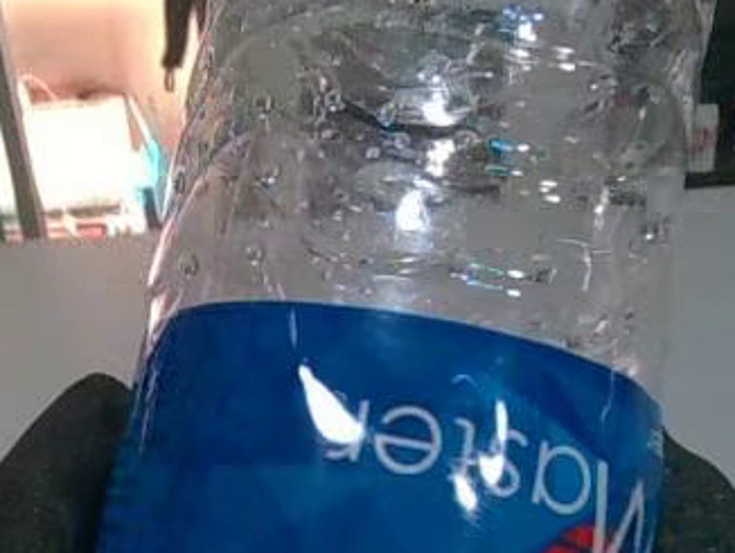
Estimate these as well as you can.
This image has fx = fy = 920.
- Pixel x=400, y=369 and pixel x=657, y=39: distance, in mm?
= 46
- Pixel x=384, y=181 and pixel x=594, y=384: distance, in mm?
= 24
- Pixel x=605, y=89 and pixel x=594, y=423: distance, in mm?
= 33
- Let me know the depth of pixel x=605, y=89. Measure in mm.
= 88
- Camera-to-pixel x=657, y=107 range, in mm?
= 92
